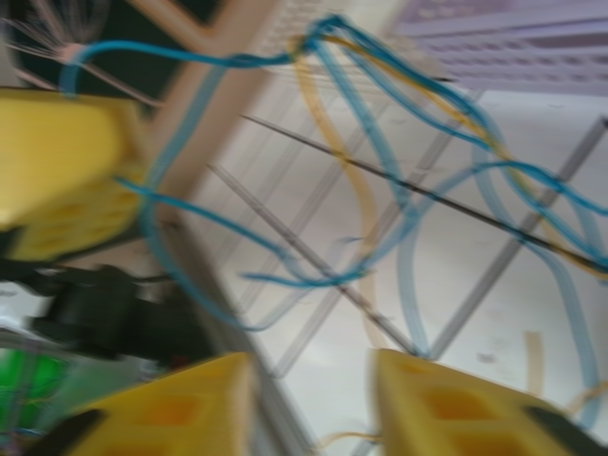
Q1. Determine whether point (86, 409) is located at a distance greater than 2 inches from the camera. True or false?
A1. True

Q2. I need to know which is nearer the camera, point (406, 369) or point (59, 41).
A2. point (406, 369)

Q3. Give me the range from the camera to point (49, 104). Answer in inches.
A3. 3.6

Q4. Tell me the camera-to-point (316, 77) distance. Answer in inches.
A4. 16.1

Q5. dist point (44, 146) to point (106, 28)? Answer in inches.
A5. 23.6

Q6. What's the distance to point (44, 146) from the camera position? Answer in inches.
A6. 3.6

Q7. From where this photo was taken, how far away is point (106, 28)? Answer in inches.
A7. 22.2

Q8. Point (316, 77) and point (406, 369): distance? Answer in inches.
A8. 15.2

